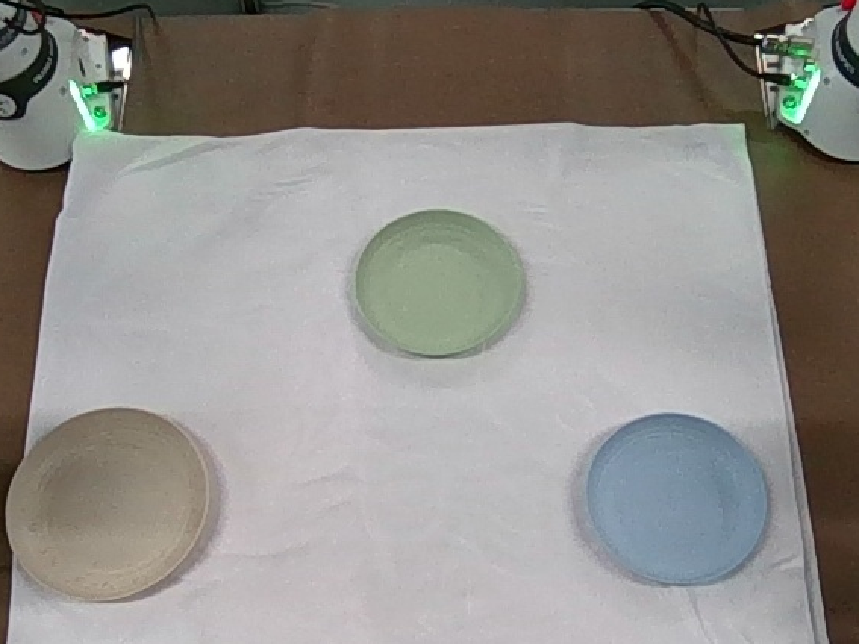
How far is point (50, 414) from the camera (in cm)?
115.5
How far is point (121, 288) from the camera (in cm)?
121.4
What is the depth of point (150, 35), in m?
1.362
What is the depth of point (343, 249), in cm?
122.4
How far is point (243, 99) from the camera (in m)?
1.329
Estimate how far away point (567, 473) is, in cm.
113.1
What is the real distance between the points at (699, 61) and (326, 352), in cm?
65.1
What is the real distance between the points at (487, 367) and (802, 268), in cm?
40.7
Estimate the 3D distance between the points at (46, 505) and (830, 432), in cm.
89.2
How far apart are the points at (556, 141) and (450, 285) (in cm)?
25.3
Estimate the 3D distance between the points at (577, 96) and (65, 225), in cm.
67.6
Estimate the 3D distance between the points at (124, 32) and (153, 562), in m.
0.758
